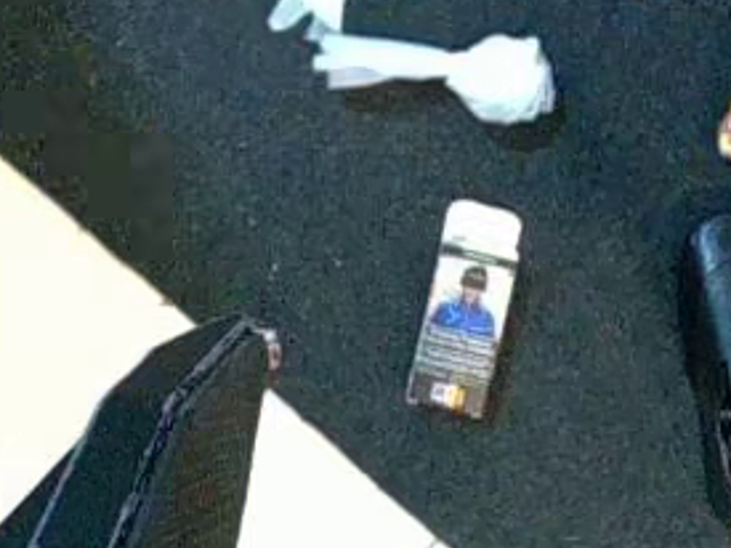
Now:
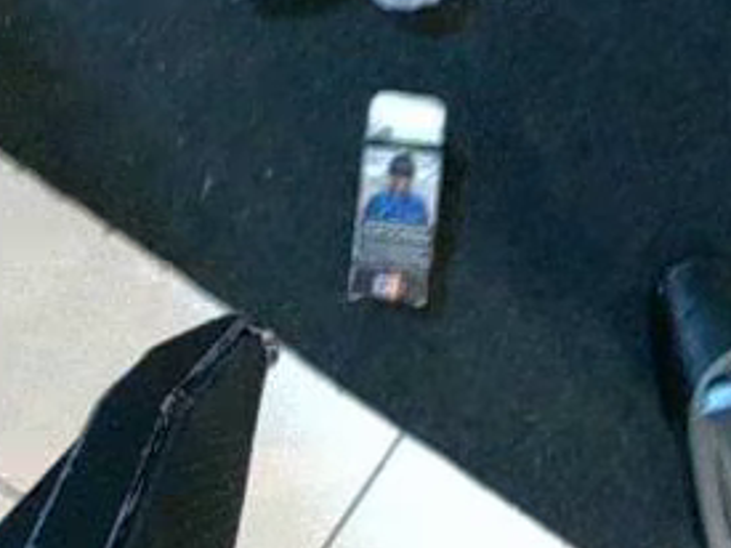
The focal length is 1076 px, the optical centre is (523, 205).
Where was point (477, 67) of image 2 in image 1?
[559, 186]
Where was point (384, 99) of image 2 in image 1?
[462, 207]
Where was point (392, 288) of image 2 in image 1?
[449, 396]
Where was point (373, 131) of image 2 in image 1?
[448, 238]
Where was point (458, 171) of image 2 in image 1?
[527, 286]
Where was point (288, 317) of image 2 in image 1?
[338, 410]
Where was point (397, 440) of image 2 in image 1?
[430, 547]
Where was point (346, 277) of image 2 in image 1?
[404, 379]
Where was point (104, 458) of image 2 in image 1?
on the gripper
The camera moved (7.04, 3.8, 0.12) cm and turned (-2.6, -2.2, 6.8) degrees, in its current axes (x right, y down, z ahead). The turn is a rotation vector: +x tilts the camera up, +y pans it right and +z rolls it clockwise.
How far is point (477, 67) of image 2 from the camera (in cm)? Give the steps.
In image 1: (559, 186)
Lens distortion: small
With the camera's turn undone = (559, 186) rotated by (2.6, 2.2, -6.8) degrees = (595, 131)
Shift in x = 595 - 477 = 118 px
Pixels from centre = 595 - 523 = 72 px
Depth = (focal length · move right - pixels from centre · move ahead) / shift = (1076 · 7.04 - 72 · 0.12) / 118 = (7575.04 - 8.64) / 118 = 7566.4 / 118 = 64.1 cm
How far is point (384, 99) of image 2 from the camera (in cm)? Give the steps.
In image 1: (462, 207)
Lens distortion: small
With the camera's turn undone = (462, 207) rotated by (2.6, 2.2, -6.8) degrees = (501, 163)
Shift in x = 501 - 384 = 117 px
Pixels from centre = 501 - 523 = -22 px
Depth = (focal length · move right - pixels from centre · move ahead) / shift = (1076 · 7.04 - (-22) · 0.12) / 117 = (7575.04 - (-2.64)) / 117 = 7577.68 / 117 = 64.8 cm
